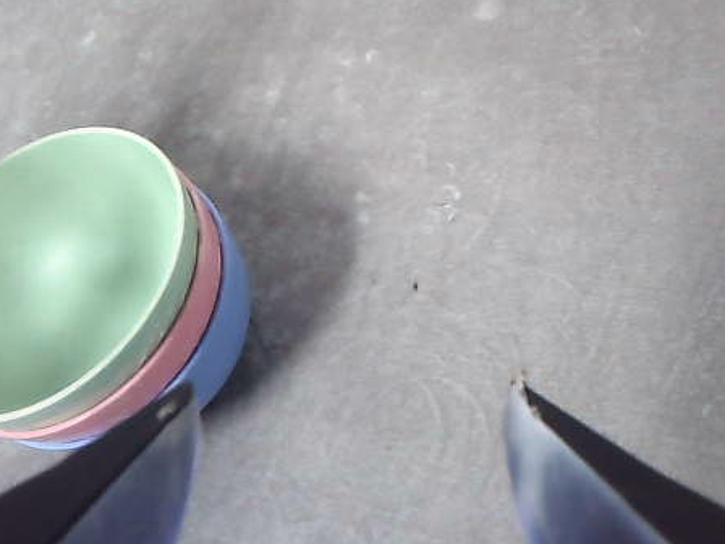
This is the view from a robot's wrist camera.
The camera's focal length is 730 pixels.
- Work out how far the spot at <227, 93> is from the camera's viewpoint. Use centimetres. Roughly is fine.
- About 48 centimetres.
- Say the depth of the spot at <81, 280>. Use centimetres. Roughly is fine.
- About 39 centimetres.
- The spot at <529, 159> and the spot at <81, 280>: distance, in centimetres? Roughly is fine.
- About 25 centimetres.
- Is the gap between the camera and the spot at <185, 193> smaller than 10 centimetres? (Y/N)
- N.
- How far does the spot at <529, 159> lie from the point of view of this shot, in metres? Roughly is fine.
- About 0.38 metres.
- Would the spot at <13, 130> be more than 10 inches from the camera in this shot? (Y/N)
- Y.
